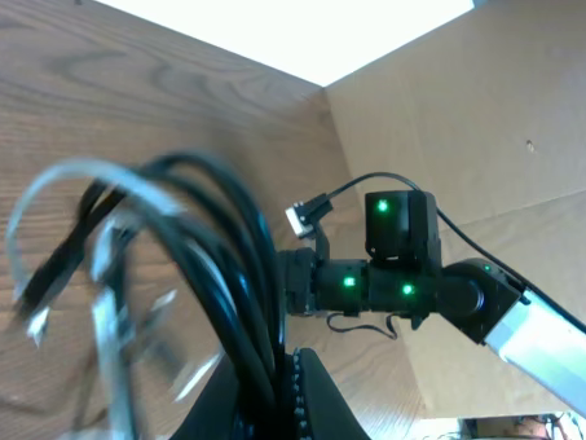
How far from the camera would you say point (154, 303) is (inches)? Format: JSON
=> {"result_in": 17.4}
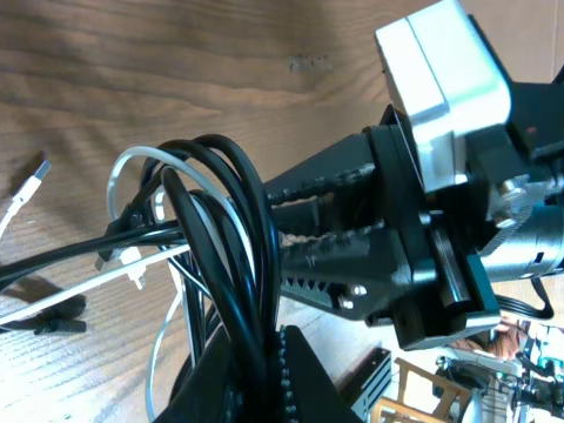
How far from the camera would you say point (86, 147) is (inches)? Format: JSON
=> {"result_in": 9.3}
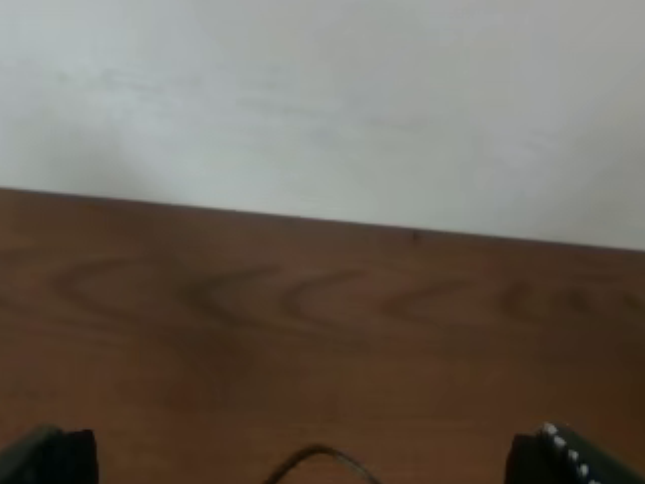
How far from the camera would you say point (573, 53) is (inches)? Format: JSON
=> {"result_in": 22.3}
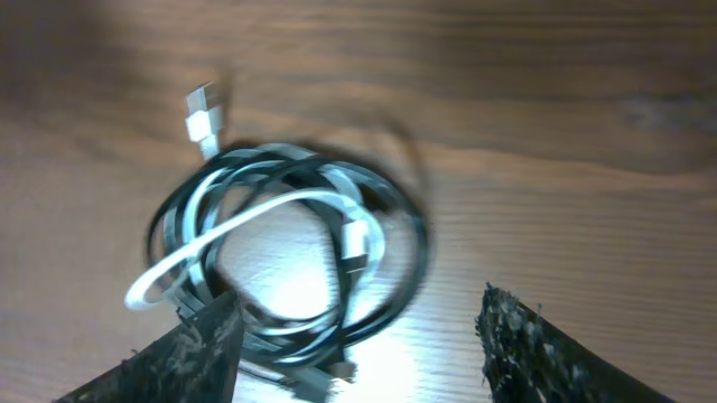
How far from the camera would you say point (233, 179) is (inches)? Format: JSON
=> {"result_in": 8.0}
